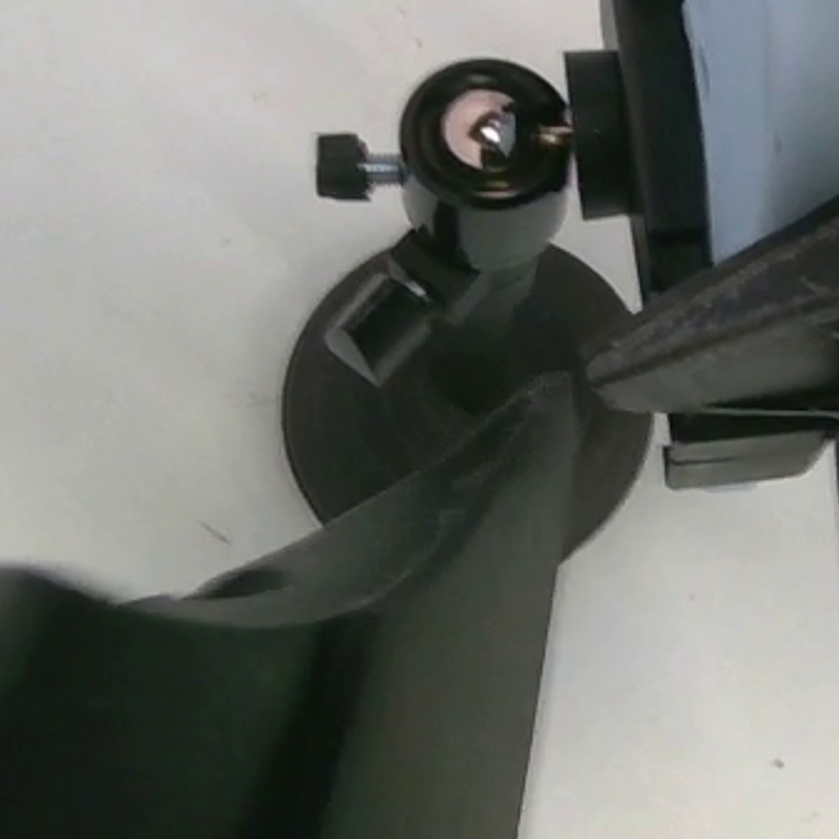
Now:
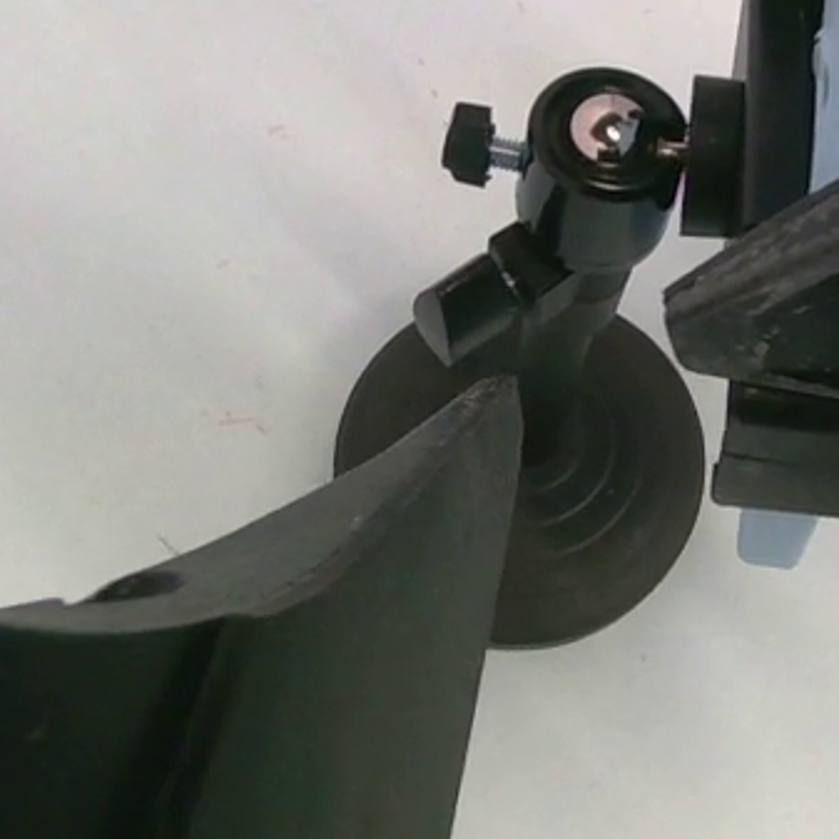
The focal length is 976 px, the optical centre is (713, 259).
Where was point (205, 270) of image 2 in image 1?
[205, 248]
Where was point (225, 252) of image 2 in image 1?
[223, 228]
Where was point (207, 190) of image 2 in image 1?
[196, 164]
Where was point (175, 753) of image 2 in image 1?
on the gripper
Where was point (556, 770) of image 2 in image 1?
[609, 705]
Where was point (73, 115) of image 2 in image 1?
[44, 95]
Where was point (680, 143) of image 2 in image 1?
moved
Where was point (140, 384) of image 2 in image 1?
[156, 370]
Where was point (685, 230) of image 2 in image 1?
moved
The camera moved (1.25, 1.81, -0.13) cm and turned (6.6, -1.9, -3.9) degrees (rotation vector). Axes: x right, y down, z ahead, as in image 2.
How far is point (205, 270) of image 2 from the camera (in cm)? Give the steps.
In image 1: (205, 248)
Lens distortion: small
Corrected for the turn = (205, 248) rotated by (-6.6, 1.9, 3.9) degrees = (242, 327)
Shift in y = 327 − 270 = 57 px
Pixels from centre = 327 − 259 = 68 px
Depth = (focal length × move down − pixels from centre × move ahead) ÷ shift = (976 × 1.81 − 68 × (-0.13)) ÷ 57 = (1766.56 − (-8.84)) ÷ 57 = 1775.4 ÷ 57 = 31.1 cm
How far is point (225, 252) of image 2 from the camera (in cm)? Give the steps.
In image 1: (223, 228)
Lens distortion: small
Corrected for the turn = (223, 228) rotated by (-6.6, 1.9, 3.9) degrees = (262, 308)
Shift in y = 308 − 252 = 56 px
Pixels from centre = 308 − 259 = 49 px
Depth = (focal length × move down − pixels from centre × move ahead) ÷ shift = (976 × 1.81 − 49 × (-0.13)) ÷ 56 = (1766.56 − (-6.37)) ÷ 56 = 1772.93 ÷ 56 = 31.7 cm
